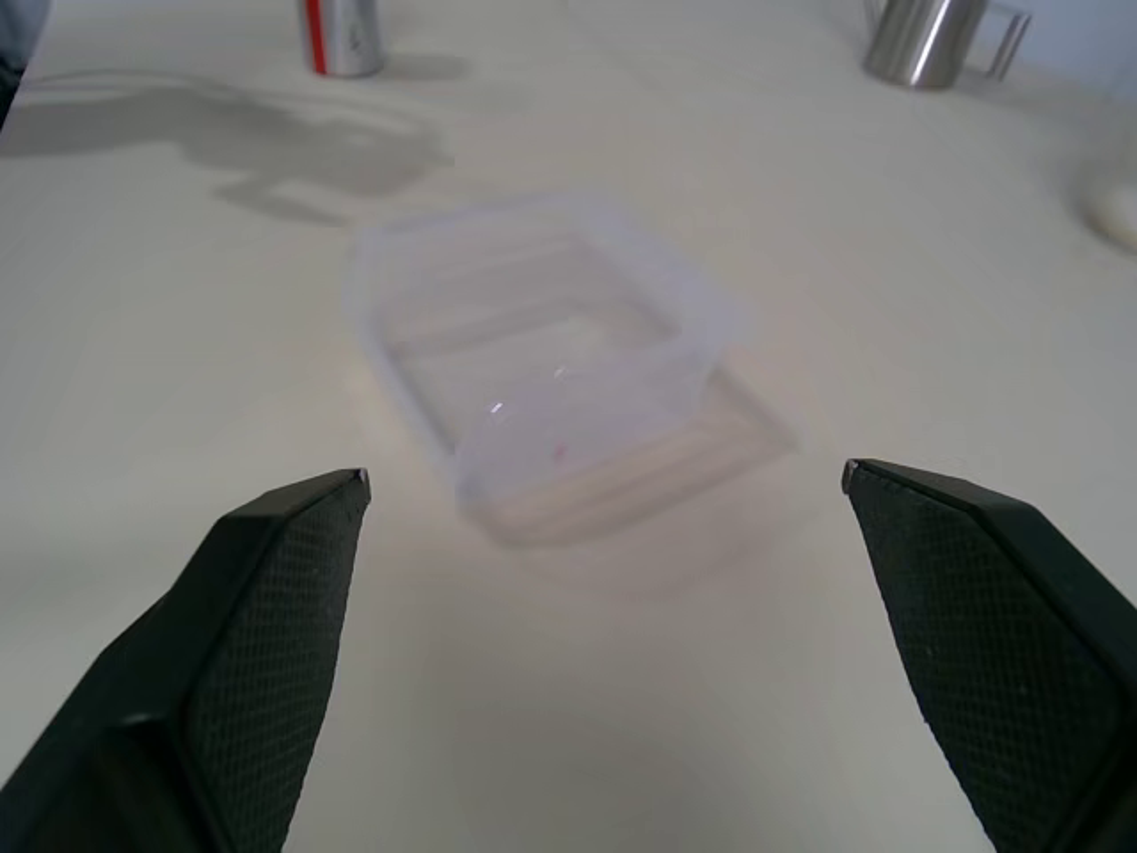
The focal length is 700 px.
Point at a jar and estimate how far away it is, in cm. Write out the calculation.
Location: (341, 38)
Endpoints: (306, 39), (379, 39)
Size in the image = 379 - 306 = 73 px
True size ~ 4.6 cm
Distance = focal length * true size / size in the image = 700 * 4.6 / 73 = 44.1 cm
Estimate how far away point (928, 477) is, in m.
0.088
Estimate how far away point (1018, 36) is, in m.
0.587
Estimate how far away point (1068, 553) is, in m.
0.067
